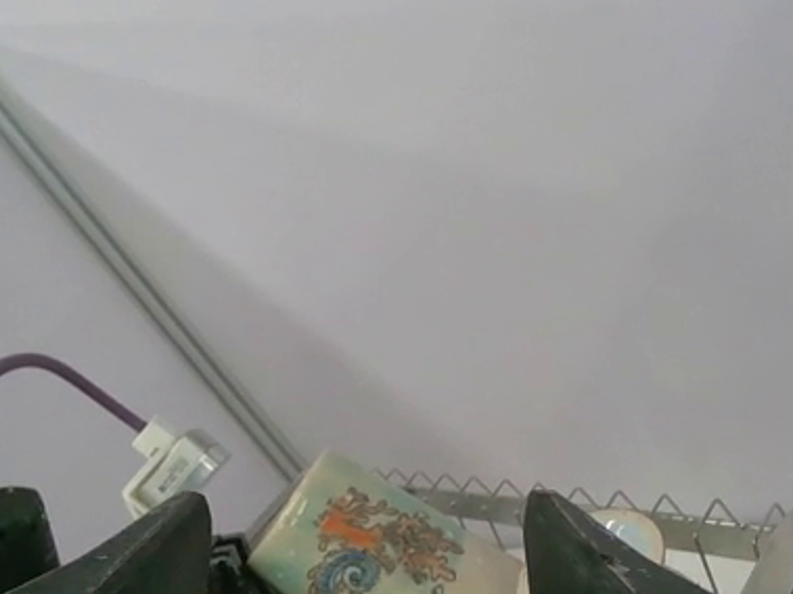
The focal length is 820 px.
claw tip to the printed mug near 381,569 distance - 23 centimeters.
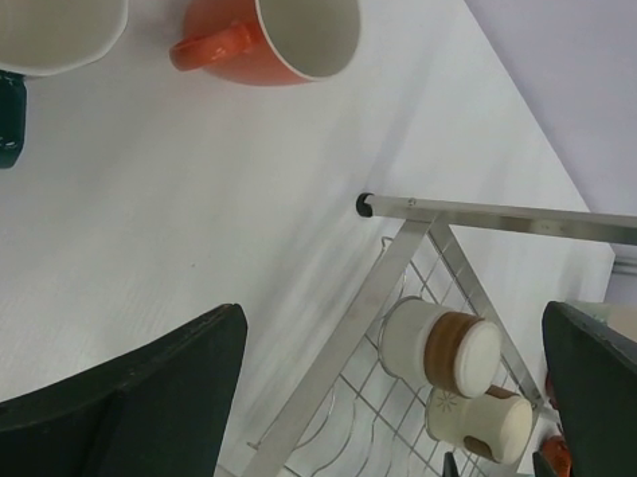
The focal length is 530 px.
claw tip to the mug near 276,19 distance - 29 centimeters.
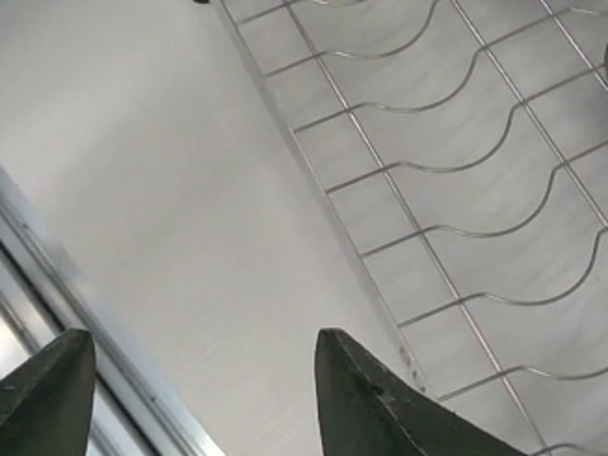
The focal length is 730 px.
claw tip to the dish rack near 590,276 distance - 31 centimeters.
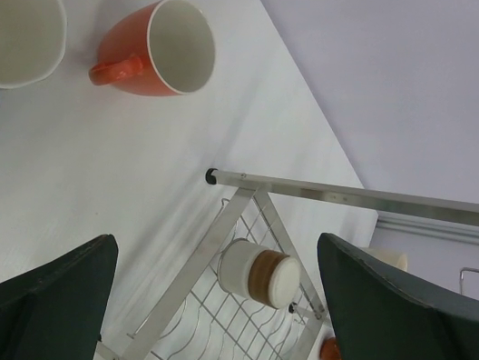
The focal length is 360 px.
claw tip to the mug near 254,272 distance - 29 centimeters.
